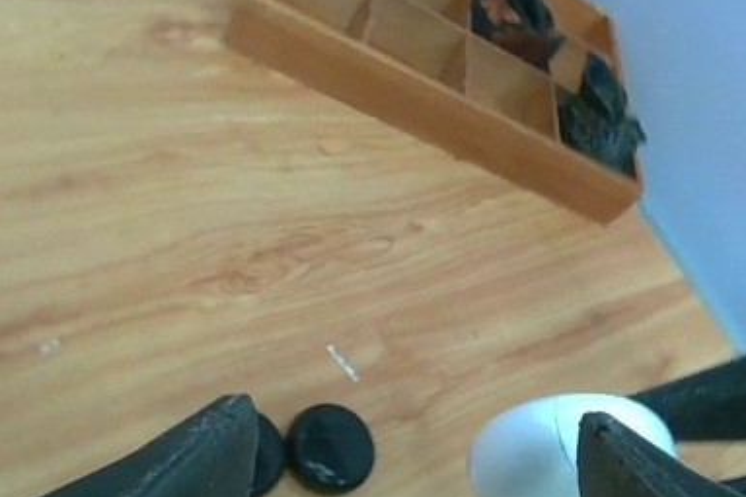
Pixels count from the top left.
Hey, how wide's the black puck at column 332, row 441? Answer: roughly 45 mm
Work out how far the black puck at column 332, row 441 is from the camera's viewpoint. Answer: roughly 390 mm
